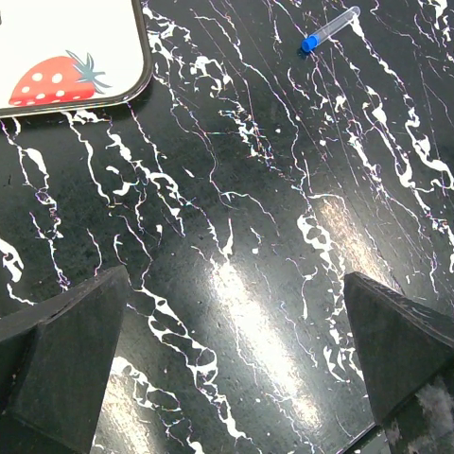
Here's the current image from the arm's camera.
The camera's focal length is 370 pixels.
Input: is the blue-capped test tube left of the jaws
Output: no
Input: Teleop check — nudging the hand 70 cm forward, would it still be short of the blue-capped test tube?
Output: no
